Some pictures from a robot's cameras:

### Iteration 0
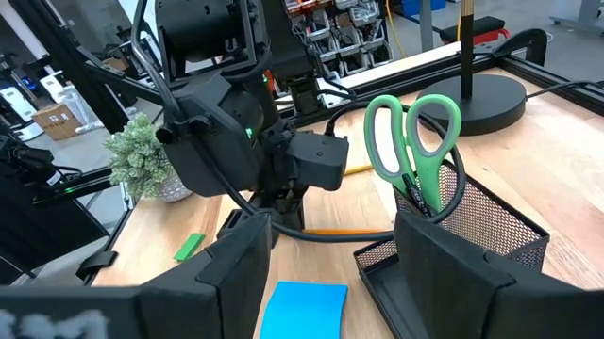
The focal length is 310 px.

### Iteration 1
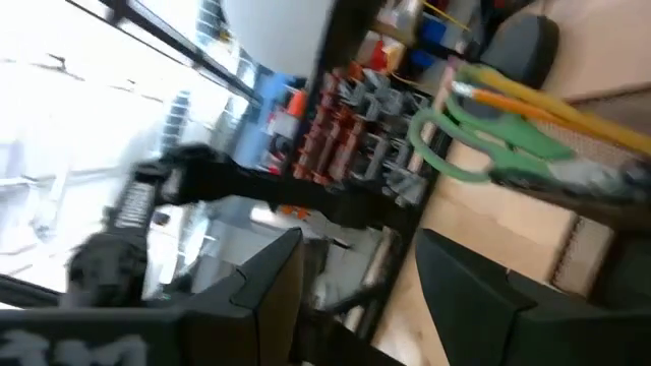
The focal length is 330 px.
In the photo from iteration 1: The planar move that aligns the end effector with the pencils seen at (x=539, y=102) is 4.2 inches right and 1.4 inches up.
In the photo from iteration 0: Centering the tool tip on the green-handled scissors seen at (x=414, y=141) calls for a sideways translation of 3.0 inches right.
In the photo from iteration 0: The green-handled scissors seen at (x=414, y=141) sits 9.4 inches from the camera.
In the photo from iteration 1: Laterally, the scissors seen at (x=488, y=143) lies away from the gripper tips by 3.7 inches right.
